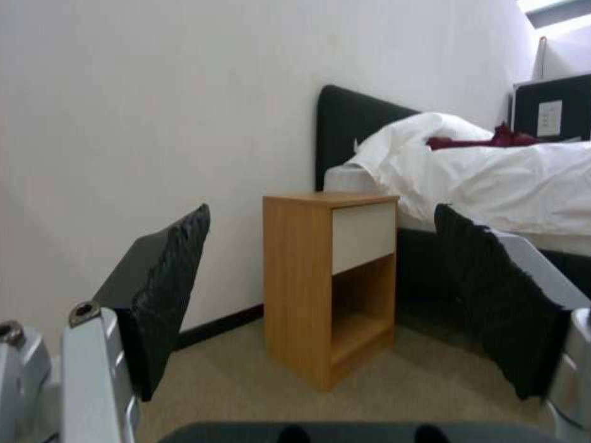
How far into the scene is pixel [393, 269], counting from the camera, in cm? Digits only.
112.3

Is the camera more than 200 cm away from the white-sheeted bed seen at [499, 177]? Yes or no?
No

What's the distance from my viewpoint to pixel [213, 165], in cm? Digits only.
117.1

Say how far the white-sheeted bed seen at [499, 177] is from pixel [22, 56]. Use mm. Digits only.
1369

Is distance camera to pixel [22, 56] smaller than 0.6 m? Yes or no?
No

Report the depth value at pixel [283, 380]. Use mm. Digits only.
964

